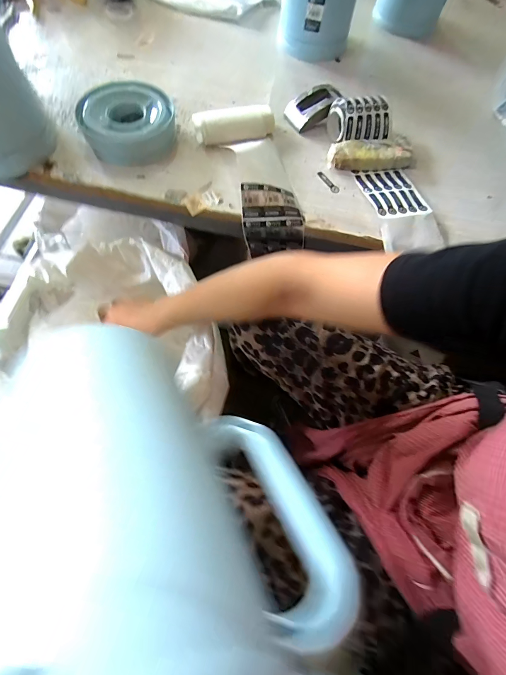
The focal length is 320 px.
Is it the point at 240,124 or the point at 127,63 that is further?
the point at 127,63

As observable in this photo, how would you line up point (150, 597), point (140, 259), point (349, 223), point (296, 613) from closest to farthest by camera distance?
point (150, 597)
point (296, 613)
point (349, 223)
point (140, 259)

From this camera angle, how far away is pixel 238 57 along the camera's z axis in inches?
26.71

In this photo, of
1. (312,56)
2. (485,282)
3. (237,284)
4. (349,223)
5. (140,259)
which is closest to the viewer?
(485,282)

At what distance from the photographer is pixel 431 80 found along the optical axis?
66.3 centimetres

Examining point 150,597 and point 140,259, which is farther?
point 140,259

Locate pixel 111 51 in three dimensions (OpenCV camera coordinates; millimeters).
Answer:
(-290, -588, 636)

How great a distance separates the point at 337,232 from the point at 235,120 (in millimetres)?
262

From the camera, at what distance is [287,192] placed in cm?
51.1

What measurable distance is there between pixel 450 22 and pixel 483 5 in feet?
0.438

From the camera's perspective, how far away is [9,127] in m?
0.461

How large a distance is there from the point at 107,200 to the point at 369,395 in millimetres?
531

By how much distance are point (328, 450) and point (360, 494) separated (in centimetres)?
7.9

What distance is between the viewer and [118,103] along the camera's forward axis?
21.30 inches

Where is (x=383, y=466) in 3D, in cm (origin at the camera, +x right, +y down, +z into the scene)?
(19.6, 19.1, 47.4)

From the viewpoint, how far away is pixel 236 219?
51.0 centimetres

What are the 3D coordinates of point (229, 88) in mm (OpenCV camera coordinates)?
(-48, -525, 650)

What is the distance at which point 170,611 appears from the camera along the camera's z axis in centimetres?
11.1

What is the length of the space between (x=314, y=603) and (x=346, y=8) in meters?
0.923

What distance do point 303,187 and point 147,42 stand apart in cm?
50.1

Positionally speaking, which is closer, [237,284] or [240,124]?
[237,284]

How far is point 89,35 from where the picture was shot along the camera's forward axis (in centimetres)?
66.3

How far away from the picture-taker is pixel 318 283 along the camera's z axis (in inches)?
13.01
